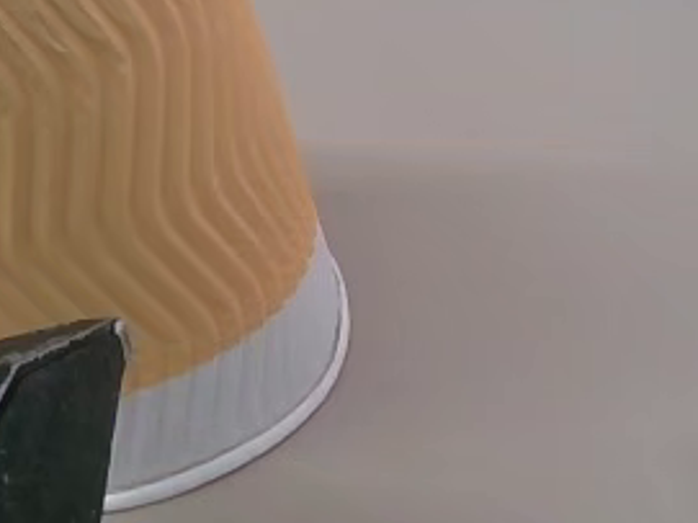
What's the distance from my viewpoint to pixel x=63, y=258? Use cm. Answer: Maybe 12.7cm.
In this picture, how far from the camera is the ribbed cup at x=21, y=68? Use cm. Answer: It's 11.5cm away.
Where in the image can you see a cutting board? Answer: I'd need a view that shows the cutting board, and this one doesn't.
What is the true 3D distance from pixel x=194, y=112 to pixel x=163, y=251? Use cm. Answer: Best guess: 1.9cm.
